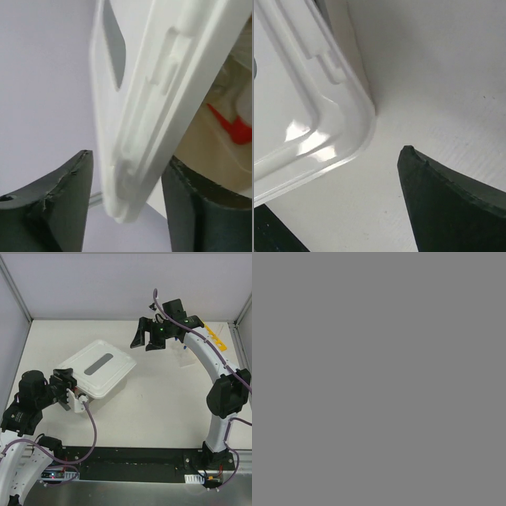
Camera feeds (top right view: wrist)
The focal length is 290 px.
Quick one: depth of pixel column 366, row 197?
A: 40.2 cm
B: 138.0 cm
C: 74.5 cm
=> A
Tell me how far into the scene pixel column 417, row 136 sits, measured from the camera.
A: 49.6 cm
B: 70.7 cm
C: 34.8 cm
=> C
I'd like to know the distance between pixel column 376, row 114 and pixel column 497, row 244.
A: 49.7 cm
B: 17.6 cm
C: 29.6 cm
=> C
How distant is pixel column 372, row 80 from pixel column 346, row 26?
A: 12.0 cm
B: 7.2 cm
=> B
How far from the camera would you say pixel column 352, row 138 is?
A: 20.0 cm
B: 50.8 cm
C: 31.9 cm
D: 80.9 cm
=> A
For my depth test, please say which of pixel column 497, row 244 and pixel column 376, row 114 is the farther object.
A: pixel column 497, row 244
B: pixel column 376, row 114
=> B
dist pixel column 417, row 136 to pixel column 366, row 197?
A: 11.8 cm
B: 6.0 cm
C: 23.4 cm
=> A
